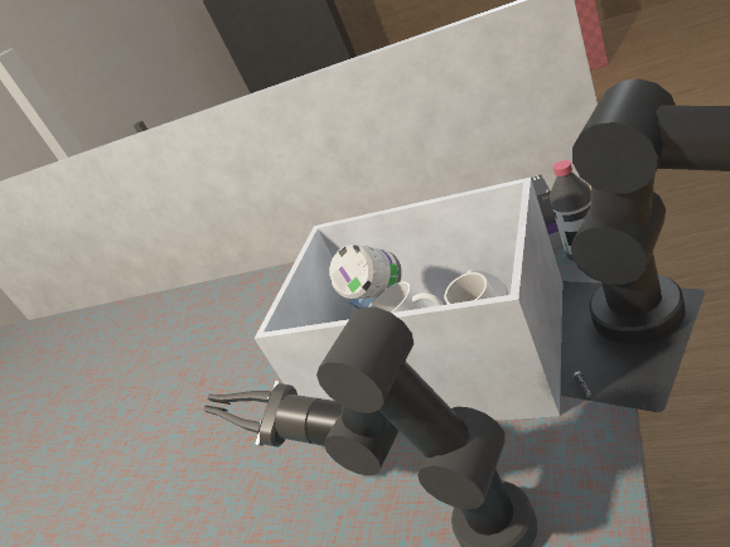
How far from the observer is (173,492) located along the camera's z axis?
1124mm

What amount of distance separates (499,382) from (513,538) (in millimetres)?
215

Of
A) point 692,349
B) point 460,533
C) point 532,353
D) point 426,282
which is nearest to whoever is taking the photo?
point 460,533

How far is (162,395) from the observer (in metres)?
1.376

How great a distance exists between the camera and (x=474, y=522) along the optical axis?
78.2cm

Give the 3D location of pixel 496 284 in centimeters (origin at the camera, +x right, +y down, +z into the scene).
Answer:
(21.4, 1.8, 107.4)

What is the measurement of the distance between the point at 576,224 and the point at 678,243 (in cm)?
118.0

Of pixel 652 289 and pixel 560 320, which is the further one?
pixel 560 320

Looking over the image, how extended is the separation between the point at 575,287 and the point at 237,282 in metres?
0.852

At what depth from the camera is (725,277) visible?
1.927 meters

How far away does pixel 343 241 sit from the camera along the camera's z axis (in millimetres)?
1203

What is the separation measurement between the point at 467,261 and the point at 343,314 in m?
0.252

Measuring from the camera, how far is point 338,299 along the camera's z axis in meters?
1.226

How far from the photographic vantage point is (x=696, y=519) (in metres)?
1.410

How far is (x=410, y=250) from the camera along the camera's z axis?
117.8 cm

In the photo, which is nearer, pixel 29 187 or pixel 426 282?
pixel 426 282

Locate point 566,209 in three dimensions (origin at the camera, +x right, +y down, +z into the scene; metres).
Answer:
(0.345, -0.109, 1.124)
